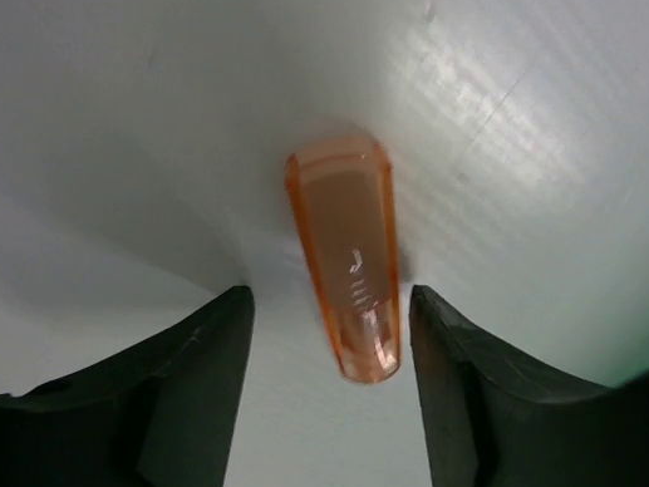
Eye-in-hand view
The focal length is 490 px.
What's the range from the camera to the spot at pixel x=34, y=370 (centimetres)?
It's roughly 16.2 cm from the lens.
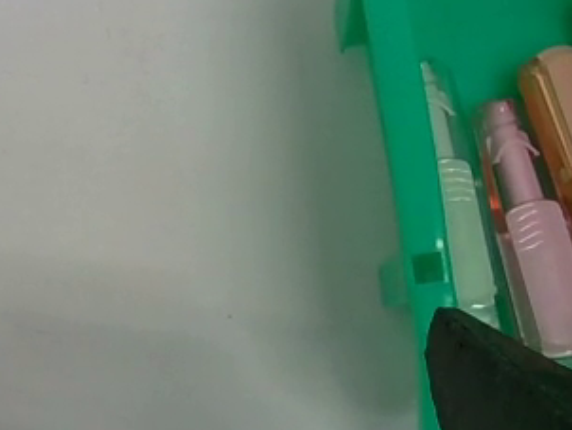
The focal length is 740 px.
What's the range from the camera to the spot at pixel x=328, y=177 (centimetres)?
It's roughly 25.7 cm from the lens.
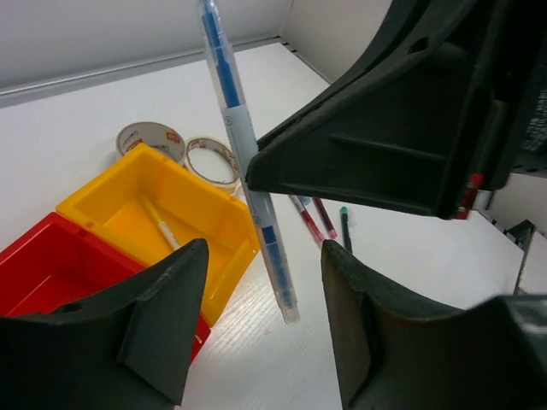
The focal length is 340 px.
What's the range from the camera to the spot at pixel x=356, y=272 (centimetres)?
It's roughly 10.1 cm from the lens.
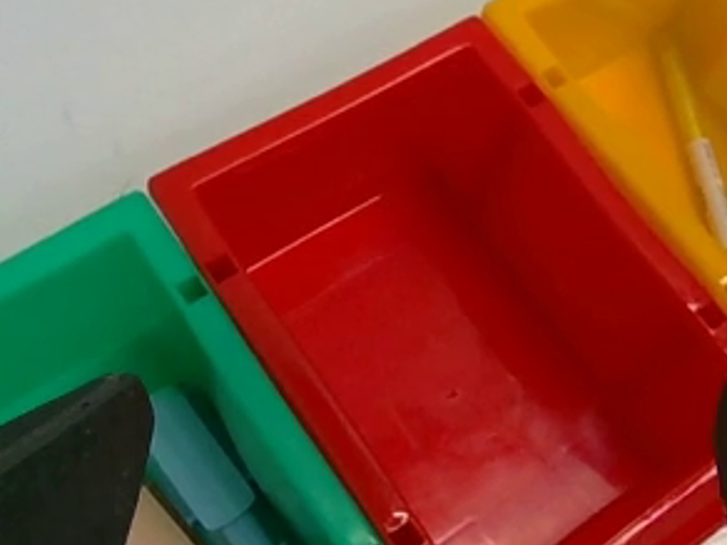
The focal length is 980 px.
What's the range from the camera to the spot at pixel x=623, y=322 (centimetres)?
It's roughly 31.0 cm from the lens.
